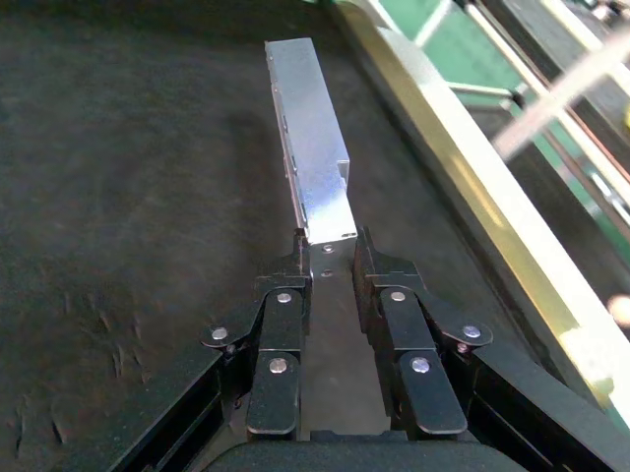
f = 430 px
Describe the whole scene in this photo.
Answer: A black two-fingered gripper reaches over a dark, scuffed surface, with a shiny silver, box-shaped metal piece at its fingertips. A pale metal rail runs diagonally along the right side. Beyond it are a green area and some blurred bars.
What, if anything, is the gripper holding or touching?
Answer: A silver, box-shaped metal piece
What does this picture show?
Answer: The picture shows a black gripper with a silver metal piece at its fingertips, above a dark surface bordered by a metal rail.
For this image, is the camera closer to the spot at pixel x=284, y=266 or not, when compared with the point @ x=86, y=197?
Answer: Yes.
